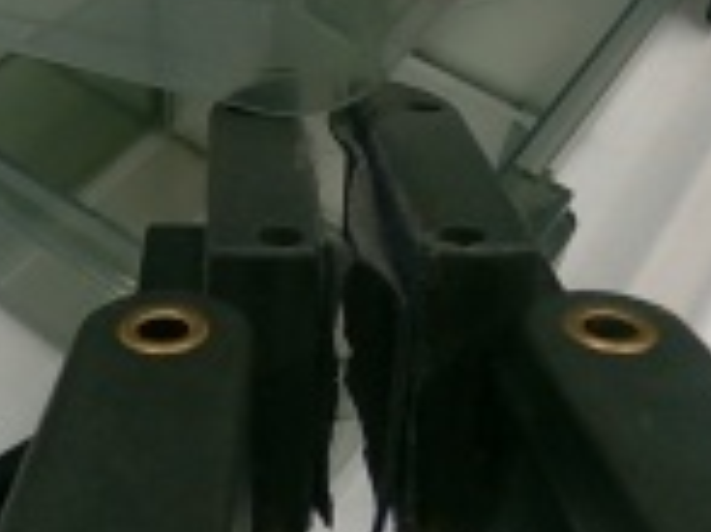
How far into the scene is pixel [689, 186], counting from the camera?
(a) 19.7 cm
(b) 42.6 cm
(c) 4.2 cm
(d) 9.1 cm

(a) 19.7 cm

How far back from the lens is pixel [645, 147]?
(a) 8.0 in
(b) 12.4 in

(a) 8.0 in

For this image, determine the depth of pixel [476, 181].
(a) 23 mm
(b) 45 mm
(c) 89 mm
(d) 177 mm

(c) 89 mm

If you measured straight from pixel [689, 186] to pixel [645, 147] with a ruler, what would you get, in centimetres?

1.1 cm

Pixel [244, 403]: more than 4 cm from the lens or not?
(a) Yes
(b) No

(a) Yes

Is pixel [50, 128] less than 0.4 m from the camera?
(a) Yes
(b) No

(a) Yes

